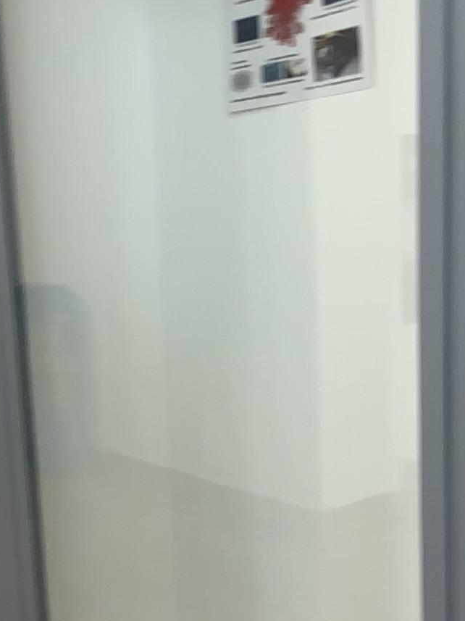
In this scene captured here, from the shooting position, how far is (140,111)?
1.98 m

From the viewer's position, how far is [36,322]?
1896 millimetres

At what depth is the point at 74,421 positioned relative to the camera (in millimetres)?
1960

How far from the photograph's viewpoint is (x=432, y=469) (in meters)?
1.05

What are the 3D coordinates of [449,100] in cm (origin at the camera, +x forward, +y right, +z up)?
(98, 18, 17)

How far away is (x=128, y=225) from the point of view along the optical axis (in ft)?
6.58

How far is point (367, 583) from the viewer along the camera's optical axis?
1.67 meters

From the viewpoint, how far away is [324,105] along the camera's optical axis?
164 centimetres

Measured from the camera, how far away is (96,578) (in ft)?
6.57

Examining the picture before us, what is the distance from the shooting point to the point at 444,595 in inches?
41.3
